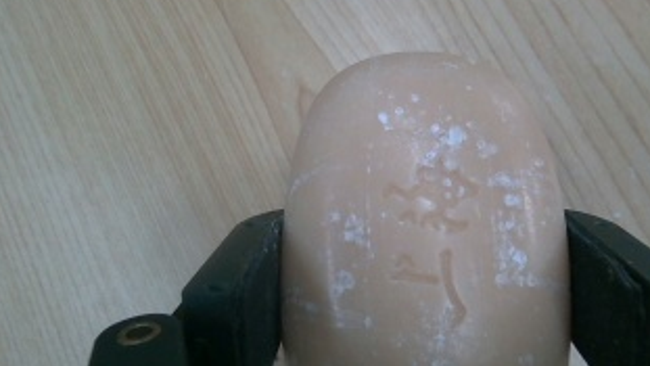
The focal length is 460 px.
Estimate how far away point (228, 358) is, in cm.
6.5
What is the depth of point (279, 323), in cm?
8.1
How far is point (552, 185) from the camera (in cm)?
7.9
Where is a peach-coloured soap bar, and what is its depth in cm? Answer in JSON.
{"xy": [425, 252], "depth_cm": 7.1}
